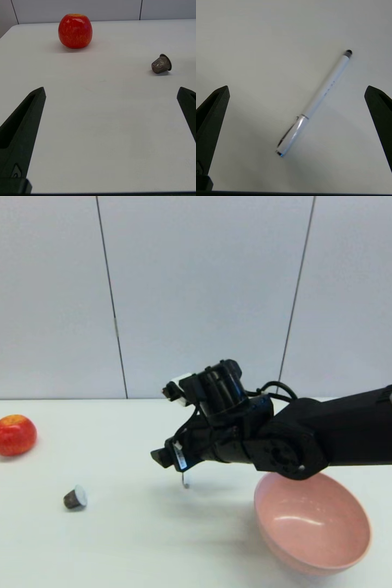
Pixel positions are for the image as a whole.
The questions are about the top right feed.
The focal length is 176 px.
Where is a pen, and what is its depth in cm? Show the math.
Pixel: (315, 104)
Edges: (277, 154), (351, 51)
Apparent span = sqrt((351 - 277)^2 + (154 - 51)^2) = 127 px
Actual span: about 15.7 cm
Distance = focal length * actual span / apparent span = 176 * 15.7 / 127 = 21.8 cm
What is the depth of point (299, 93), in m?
0.21
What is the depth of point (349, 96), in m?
0.21
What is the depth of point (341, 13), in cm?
24.1
